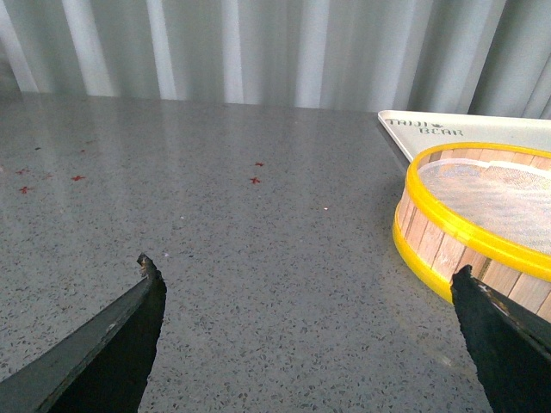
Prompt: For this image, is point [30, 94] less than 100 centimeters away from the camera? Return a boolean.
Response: true

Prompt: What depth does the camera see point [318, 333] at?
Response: The depth is 23.1 centimeters.

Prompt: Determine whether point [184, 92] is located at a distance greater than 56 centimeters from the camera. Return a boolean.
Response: true

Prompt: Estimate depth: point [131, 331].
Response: 7.9 centimeters, roughly.

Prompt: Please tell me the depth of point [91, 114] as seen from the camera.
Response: I'd say 63.1 centimeters.

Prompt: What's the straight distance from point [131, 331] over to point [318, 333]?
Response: Approximately 17.3 centimeters.

